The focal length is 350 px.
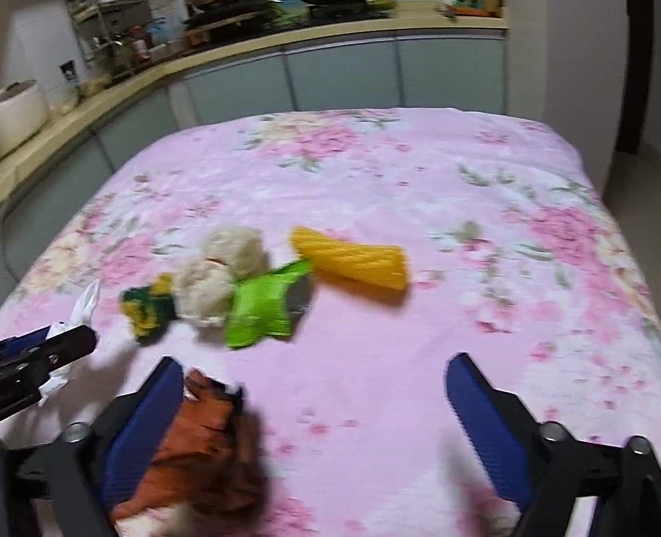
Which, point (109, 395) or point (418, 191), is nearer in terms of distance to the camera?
point (109, 395)

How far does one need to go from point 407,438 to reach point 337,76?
1.12m

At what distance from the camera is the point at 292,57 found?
984 millimetres

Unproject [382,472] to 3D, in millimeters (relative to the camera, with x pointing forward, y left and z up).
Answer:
(152, -26, -100)

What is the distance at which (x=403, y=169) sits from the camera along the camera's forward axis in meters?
0.35

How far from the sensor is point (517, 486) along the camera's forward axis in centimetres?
6.2

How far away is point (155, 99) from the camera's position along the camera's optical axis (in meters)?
0.98

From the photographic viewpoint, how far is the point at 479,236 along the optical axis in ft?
0.85

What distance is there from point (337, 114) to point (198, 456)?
46.0 centimetres

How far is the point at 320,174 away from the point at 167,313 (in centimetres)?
21.4

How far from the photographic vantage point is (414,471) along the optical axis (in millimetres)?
149

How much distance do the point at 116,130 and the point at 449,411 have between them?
39.99 inches

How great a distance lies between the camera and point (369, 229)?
0.29 meters

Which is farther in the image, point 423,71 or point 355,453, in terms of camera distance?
point 423,71

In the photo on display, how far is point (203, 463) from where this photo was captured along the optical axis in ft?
0.39

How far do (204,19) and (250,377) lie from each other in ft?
4.31

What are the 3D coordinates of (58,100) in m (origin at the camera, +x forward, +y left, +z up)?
(0.876, 0.967, 0.605)

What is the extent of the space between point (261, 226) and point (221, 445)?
0.718 feet

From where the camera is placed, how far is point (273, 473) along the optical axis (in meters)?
0.16

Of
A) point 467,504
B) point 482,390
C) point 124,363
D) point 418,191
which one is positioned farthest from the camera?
point 418,191

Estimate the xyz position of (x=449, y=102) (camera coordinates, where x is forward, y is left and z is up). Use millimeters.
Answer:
(1066, -413, 566)

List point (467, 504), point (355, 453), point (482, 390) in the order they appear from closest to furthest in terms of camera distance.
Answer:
point (482, 390) < point (467, 504) < point (355, 453)
